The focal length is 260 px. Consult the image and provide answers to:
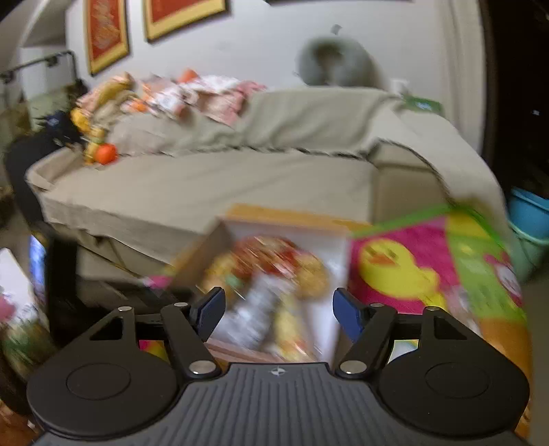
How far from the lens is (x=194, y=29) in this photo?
1.13 meters

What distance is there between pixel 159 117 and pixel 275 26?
32.71 inches

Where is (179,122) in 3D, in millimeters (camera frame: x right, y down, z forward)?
(-560, -616, 1258)

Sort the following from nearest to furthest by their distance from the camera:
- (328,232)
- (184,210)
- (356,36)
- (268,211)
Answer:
(328,232) < (268,211) < (184,210) < (356,36)

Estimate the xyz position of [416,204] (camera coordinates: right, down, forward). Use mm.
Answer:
(252, -52, 423)

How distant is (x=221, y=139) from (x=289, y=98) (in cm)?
41.3

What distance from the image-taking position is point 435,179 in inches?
15.03

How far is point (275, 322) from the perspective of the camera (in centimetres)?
27.4

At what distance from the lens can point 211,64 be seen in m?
1.25

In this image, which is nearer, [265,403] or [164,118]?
[265,403]

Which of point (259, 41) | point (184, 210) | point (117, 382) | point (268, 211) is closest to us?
point (117, 382)

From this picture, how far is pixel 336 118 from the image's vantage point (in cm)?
97.7

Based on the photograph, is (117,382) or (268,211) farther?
(268,211)

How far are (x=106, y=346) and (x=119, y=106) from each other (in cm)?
204.2

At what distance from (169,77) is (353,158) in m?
1.34

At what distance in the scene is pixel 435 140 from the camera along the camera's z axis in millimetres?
478

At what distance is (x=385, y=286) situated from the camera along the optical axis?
336 millimetres

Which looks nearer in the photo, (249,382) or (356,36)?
(249,382)

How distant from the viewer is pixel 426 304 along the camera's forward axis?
0.974 ft

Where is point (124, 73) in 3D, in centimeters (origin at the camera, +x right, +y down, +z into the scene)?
(-117.7, -120.8, 139.5)

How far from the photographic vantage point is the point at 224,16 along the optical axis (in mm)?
1049

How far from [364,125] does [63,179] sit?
2.03 m

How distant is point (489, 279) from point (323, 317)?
28.4 centimetres
